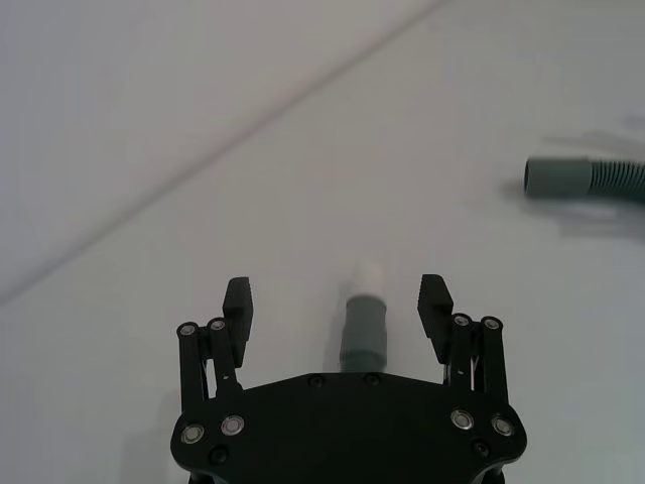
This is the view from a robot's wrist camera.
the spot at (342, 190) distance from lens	34.8 cm
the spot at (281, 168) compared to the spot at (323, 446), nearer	The spot at (323, 446)
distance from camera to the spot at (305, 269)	28.3 cm
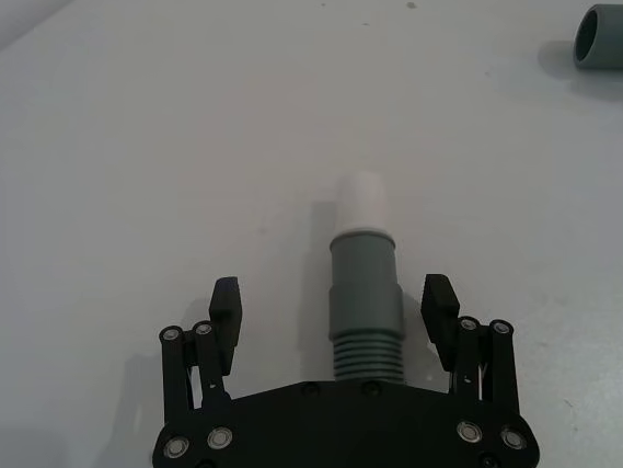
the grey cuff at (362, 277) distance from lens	15.2 cm
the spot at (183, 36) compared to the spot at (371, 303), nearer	The spot at (371, 303)
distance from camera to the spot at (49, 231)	19.2 cm
